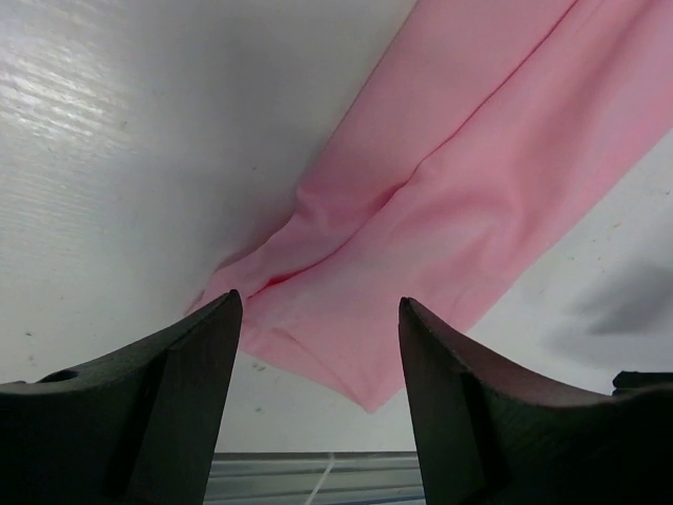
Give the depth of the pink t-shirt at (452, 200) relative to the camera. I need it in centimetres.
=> About 22.8 centimetres
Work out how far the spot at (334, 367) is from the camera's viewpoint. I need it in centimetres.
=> About 27.4 centimetres
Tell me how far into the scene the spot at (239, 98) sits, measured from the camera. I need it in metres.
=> About 0.167 metres
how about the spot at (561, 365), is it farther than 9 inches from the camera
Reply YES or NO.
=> YES
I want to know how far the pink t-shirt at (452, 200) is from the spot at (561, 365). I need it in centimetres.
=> About 24.1 centimetres
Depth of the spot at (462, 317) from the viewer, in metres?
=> About 0.282 metres
